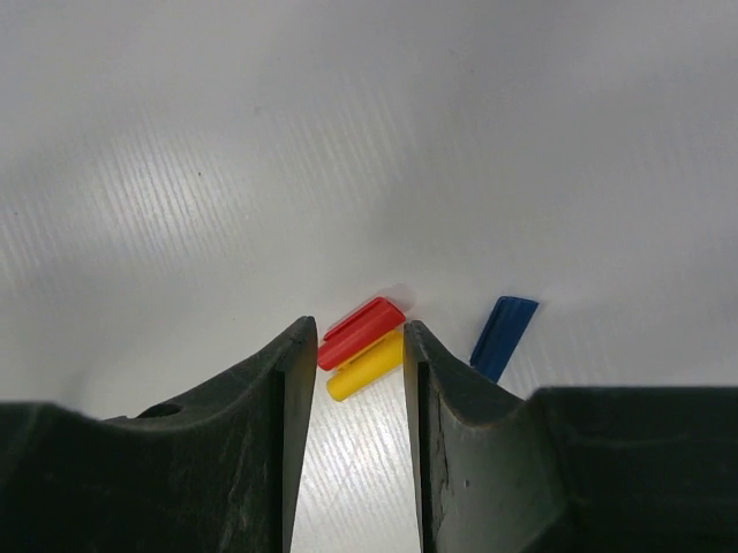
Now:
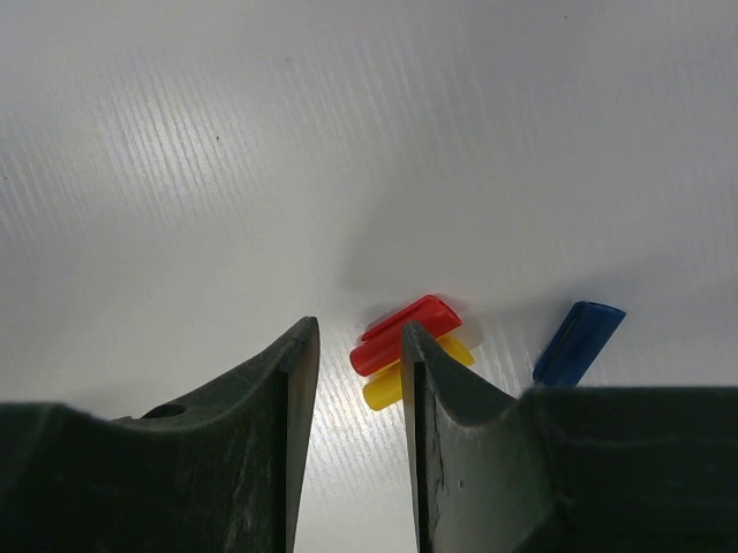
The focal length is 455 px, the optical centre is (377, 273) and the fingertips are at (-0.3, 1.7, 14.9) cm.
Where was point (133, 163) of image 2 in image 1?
[127, 197]
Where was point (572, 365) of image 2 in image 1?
[499, 351]
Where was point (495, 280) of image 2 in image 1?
[432, 282]
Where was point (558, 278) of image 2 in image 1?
[484, 278]
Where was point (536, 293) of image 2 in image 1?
[467, 291]
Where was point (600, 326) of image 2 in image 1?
[519, 317]
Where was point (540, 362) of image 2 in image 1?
[474, 351]
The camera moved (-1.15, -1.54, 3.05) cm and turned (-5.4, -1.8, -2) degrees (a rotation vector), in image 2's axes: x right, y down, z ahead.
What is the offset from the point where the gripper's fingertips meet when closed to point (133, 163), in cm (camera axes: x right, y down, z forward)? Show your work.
Match in image 1: (127, 197)
Lens distortion: small
Without the rotation = (127, 197) rotated by (5.4, 1.8, 2) degrees = (144, 145)
Shift in y = 145 - 163 = -18 px
Pixels from centre = 145 - 273 = -128 px
Depth = (focal length * move down - pixels from centre * move ahead) / shift = (455 * (-1.54) - (-128) * 3.05) / (-18) = (-700.7 - (-390.4)) / (-18) = -310.3 / (-18) = 17.2 cm
Right of the camera = (x - centre x) * depth / focal length = (133 - 377) * 17.2 / 455 = -9.2 cm
Down from the camera = (y - centre y) * depth / focal length = (163 - 273) * 17.2 / 455 = -4.2 cm
Offset = (right, down, depth) - fingertips = (-9.2, -4.2, 17.2) - (-0.3, 1.7, 14.9) = (-8.9, -5.9, 2.3) cm
Between the fingers? no
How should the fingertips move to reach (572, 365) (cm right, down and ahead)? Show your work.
Match in image 1: (499, 351)
Lens distortion: small
Without the rotation = (499, 351) rotated by (5.4, 1.8, 2) degrees = (511, 312)
Shift in x = 511 - 572 = -61 px
Pixels from centre = 511 - 377 = 134 px
Depth = (focal length * move right - pixels from centre * move ahead) / shift = (455 * (-1.15) - 134 * 3.05) / (-61) = (-523.25 - 408.7) / (-61) = -931.95 / (-61) = 15.3 cm
Right of the camera = (x - centre x) * depth / focal length = (572 - 377) * 15.3 / 455 = 6.6 cm
Down from the camera = (y - centre y) * depth / focal length = (365 - 273) * 15.3 / 455 = 3.1 cm
Offset = (right, down, depth) - fingertips = (6.6, 3.1, 15.3) - (-0.3, 1.7, 14.9) = (6.9, 1.4, 0.4) cm
Between the fingers? no
